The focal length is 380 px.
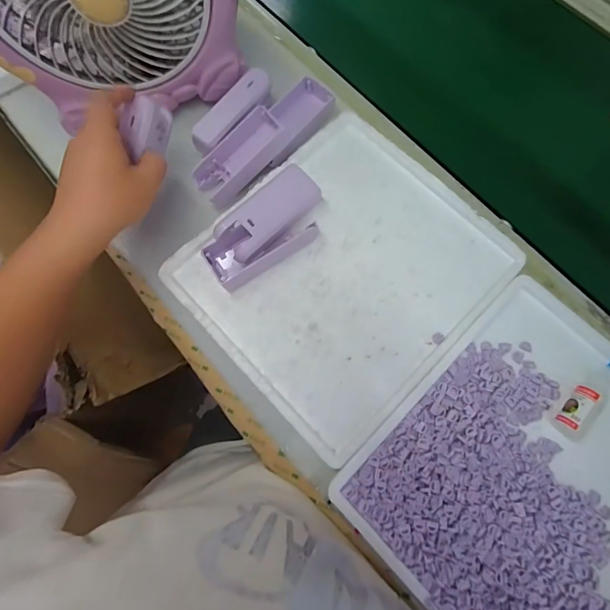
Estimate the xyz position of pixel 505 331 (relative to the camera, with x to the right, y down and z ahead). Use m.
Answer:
(0.192, 0.024, 0.349)

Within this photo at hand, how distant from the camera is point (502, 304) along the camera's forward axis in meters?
0.351

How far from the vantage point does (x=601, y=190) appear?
384 millimetres

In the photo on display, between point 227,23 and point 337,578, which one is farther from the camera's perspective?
point 227,23

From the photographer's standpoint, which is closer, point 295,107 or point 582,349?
point 582,349

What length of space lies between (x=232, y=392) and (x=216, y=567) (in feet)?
0.568

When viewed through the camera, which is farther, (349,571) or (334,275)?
(334,275)

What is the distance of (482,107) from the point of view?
485 mm

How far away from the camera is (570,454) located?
1.046 feet

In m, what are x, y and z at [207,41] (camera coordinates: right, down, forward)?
(-0.098, -0.272, 0.378)

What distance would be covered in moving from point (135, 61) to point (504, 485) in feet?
1.731

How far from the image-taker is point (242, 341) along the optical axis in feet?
1.201

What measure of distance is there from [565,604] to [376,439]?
187 mm

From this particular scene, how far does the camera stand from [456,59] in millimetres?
480

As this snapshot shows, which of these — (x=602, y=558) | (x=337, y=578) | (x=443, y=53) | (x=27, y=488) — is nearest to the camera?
(x=337, y=578)

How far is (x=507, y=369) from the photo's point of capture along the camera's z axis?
33.9cm

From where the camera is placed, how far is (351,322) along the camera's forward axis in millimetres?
366

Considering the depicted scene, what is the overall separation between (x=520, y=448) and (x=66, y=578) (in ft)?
1.060

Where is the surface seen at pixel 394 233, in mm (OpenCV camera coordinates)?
(94, -74, 378)

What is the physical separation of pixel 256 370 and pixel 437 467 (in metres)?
0.177

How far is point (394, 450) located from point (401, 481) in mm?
24

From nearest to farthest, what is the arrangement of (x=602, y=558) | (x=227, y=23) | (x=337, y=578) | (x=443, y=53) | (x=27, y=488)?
(x=337, y=578), (x=27, y=488), (x=602, y=558), (x=227, y=23), (x=443, y=53)

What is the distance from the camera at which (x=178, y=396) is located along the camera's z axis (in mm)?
620
